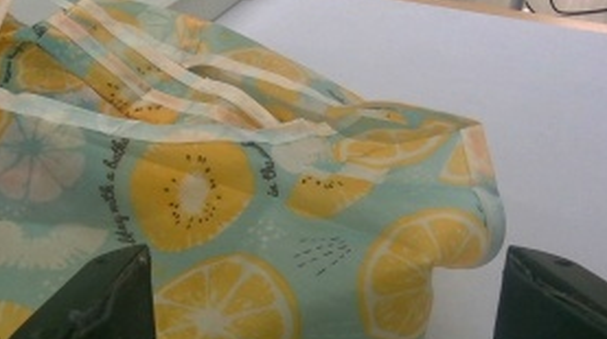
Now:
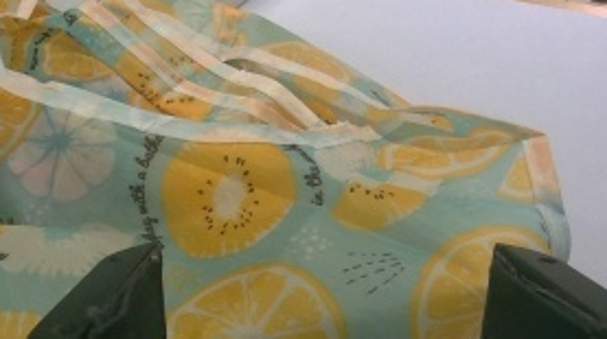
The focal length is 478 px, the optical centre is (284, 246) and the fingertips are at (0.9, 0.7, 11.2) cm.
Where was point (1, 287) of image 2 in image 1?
out of view
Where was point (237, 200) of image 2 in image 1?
[201, 195]
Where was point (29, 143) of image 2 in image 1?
[1, 148]
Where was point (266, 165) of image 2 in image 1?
[225, 161]
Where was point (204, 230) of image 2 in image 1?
[172, 225]
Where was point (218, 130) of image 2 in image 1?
[180, 131]
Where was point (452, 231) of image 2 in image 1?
[395, 215]
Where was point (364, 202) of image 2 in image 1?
[315, 192]
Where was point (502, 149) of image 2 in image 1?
[443, 138]
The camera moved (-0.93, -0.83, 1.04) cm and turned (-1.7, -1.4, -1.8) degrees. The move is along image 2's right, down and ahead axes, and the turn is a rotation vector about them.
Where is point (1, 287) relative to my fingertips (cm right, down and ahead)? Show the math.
In image 1: out of view, so can't triangulate
Depth by eye ≈ 12.8 cm
Right of the camera = (x - centre x) × depth / focal length = (1 - 284) × 12.8 / 478 = -7.6 cm
Down from the camera = (y - centre y) × depth / focal length = (287 - 246) × 12.8 / 478 = 1.1 cm
Offset = (right, down, depth) - fingertips = (-7.6, 1.1, 12.8) - (0.9, 0.7, 11.2) = (-8.5, 0.4, 1.6) cm
Between the fingers? no
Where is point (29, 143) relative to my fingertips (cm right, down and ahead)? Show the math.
In image 1: (1, 148)
Lens distortion: small
With the camera's turn undone = (1, 148) rotated by (1.7, 1.4, 1.8) degrees = (18, 126)
Disparity in y = 126 - 143 = -17 px
Pixels from centre = 126 - 246 = -120 px
Depth = (focal length × move down - pixels from centre × move ahead) / disparity = (478 × (-0.83) - (-120) × 1.04) / (-17) = (-396.74 - (-124.8)) / (-17) = -271.94 / (-17) = 16.0 cm
Right of the camera = (x - centre x) × depth / focal length = (29 - 284) × 16.0 / 478 = -8.5 cm
Down from the camera = (y - centre y) × depth / focal length = (143 - 246) × 16.0 / 478 = -3.4 cm
Offset = (right, down, depth) - fingertips = (-8.5, -3.4, 16.0) - (0.9, 0.7, 11.2) = (-9.4, -4.1, 4.8) cm
Between the fingers? no
